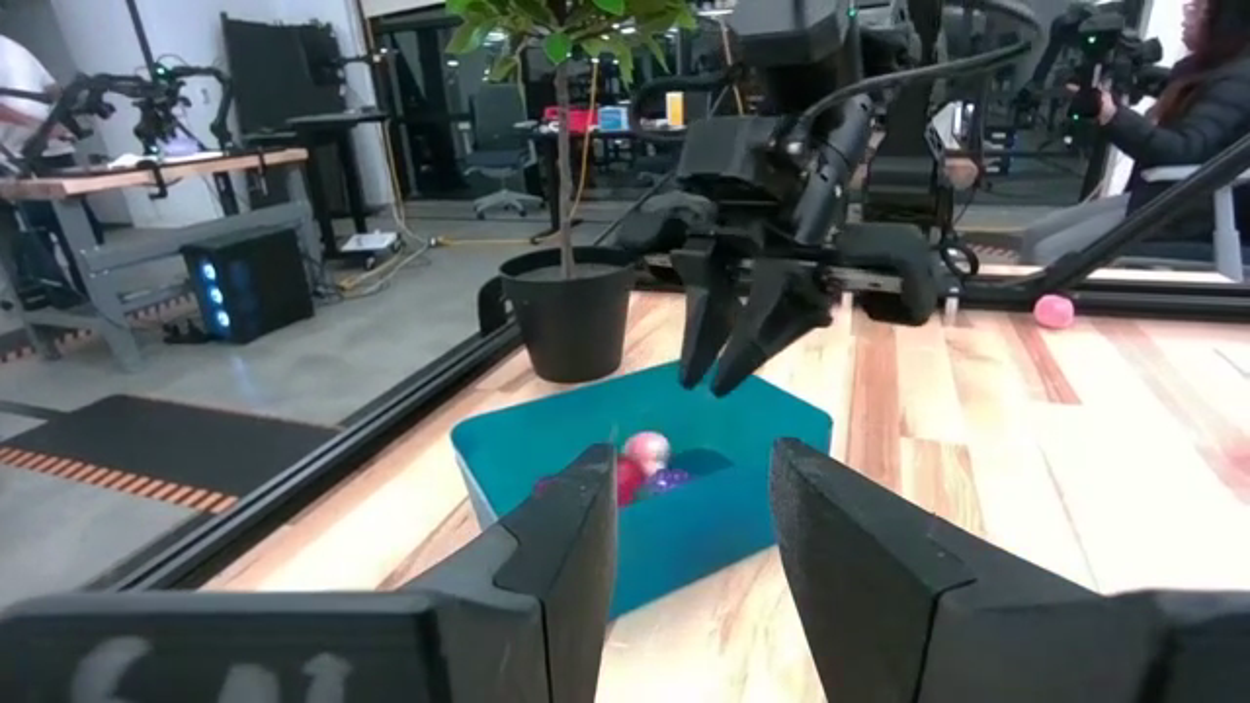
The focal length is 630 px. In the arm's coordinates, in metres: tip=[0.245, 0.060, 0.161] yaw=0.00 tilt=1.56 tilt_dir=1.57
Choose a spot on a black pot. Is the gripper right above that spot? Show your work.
Black pot: at (569, 315)
Where the gripper would land: below the picture
Offset right in the picture ≈ -0.068 m
Offset up in the picture ≈ 0.415 m
Picture right, in the arm's axes = (cos(yaw), sin(yaw)) = (cos(0.00), sin(0.00)) = (1.000, 0.000)
Picture up, in the arm's axes = (-sin(yaw), cos(yaw)) = (0.000, 1.000)
Move = offset right × picture right + offset up × picture up = -0.068 × (1.000, 0.000) + 0.415 × (0.000, 1.000) = (-0.068, 0.415) m
Goal = tip + move = (0.245, 0.060) + (-0.068, 0.415) = (0.177, 0.475) m
Distance to move = √((-0.068)² + 0.415²) = 0.421 m
Lined up (within 0.02 m)? 0.421 ≥ 0.02, so no
